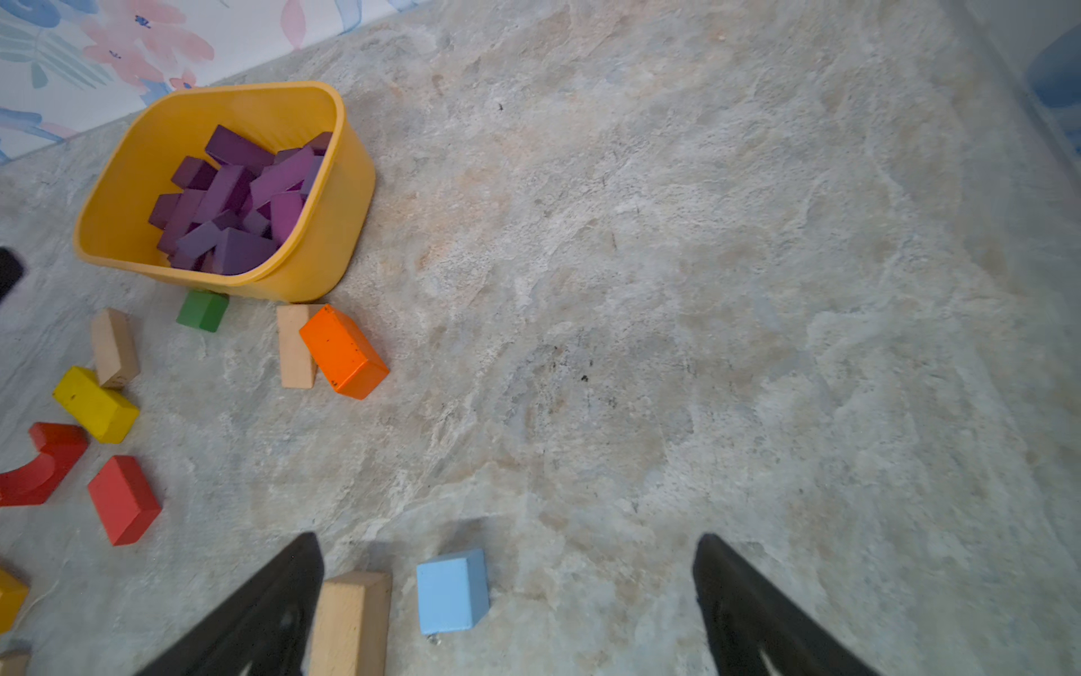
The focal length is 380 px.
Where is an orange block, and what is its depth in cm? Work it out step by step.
Position in the image: (354, 369)
Opposite edges: (315, 314), (370, 391)
Apparent size = sqrt((370 - 315)**2 + (391 - 314)**2) = 95 px
Real size ~ 7.0 cm
Depth = focal length * real size / apparent size = 380 * 7.0 / 95 = 28.0 cm
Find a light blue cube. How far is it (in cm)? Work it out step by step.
Position in the image: (452, 578)
Opposite edges: (417, 596), (487, 587)
Apparent size = sqrt((487 - 417)**2 + (596 - 587)**2) = 71 px
Real size ~ 4.1 cm
Depth = focal length * real size / apparent size = 380 * 4.1 / 71 = 21.9 cm
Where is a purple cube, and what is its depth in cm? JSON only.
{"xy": [242, 252], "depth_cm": 32.1}
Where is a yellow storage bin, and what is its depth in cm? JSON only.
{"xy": [279, 114], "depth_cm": 34.1}
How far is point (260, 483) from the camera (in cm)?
30.0
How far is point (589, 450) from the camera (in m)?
0.251
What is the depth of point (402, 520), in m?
0.266
